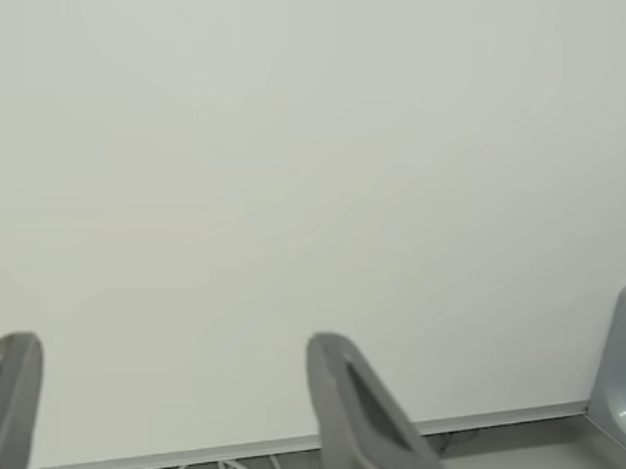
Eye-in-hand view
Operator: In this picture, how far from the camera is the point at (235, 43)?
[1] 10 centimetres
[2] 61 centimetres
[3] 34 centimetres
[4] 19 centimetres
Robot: 2
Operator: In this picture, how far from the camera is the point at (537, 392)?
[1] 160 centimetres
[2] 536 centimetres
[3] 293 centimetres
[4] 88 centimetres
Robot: 4
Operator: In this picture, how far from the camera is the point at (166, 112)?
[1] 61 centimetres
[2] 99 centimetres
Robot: 1
